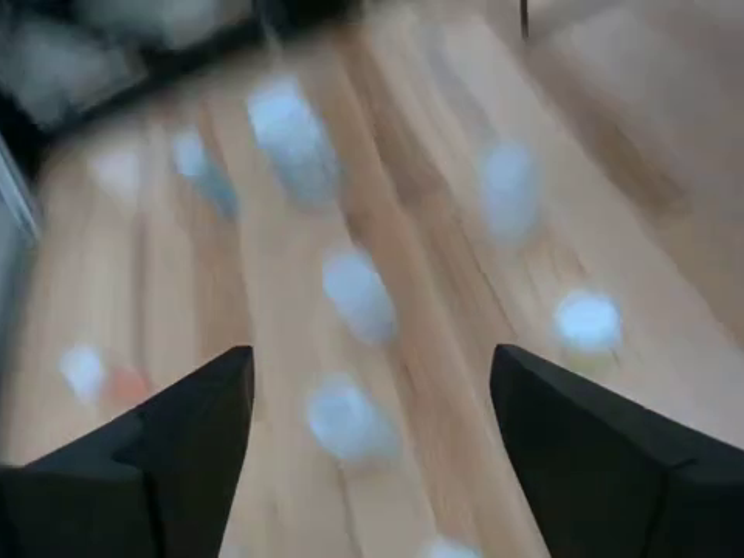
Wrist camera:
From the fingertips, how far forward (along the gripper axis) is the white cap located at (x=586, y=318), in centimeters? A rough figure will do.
11
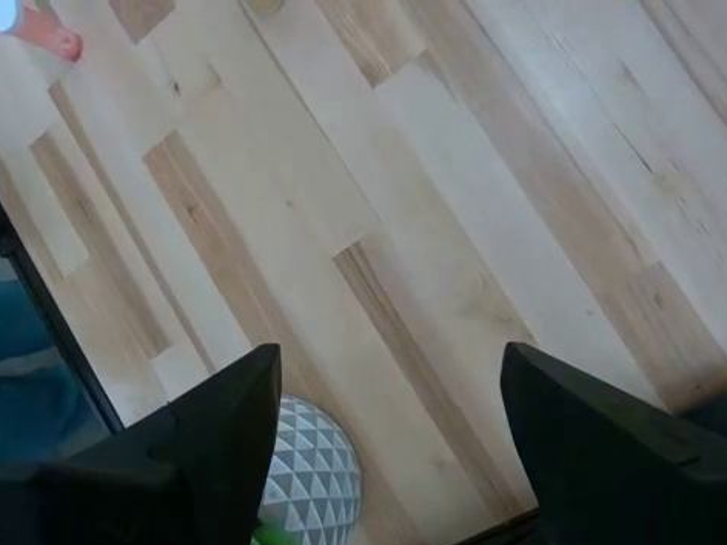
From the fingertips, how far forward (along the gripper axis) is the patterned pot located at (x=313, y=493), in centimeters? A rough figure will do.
12
